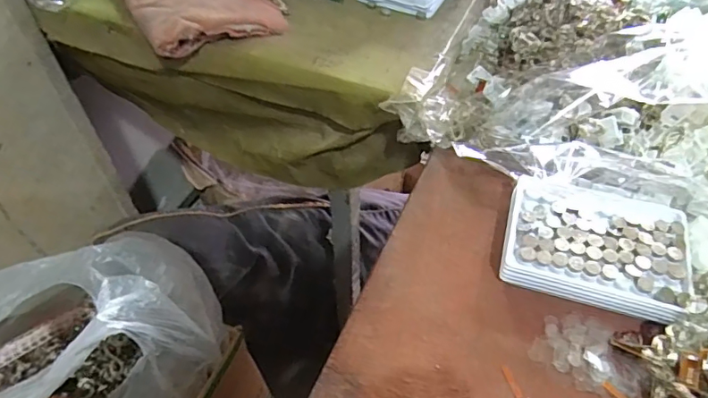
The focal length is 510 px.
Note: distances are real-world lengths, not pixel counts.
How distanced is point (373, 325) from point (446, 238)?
0.096 m

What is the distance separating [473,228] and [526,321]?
89 mm

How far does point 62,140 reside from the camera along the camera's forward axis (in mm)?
661

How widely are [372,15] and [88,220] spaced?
19.40 inches

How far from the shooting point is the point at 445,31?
1.782ft

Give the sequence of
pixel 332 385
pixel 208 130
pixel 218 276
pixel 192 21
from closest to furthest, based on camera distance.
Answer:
pixel 332 385 < pixel 192 21 < pixel 208 130 < pixel 218 276

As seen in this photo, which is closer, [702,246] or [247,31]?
[702,246]

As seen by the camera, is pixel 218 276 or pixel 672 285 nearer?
pixel 672 285

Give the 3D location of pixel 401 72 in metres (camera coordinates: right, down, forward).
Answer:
(0.047, -0.124, 0.492)

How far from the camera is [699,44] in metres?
0.474

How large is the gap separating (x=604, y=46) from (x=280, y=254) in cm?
56.9

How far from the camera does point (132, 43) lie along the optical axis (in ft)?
1.820

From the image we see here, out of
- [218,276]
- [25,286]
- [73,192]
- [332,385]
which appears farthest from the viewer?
[218,276]

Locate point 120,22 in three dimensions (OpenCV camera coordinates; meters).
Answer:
(-0.249, -0.189, 0.558)

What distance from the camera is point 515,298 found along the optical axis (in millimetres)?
366

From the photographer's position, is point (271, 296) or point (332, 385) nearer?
point (332, 385)

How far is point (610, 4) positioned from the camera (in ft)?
1.726

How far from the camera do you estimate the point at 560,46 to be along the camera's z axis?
0.499m

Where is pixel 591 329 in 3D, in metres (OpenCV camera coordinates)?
(0.168, 0.092, 0.349)

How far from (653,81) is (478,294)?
277 millimetres

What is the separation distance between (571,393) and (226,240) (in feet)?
1.974

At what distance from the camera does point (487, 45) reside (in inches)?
22.72

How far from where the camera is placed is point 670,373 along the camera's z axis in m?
0.304
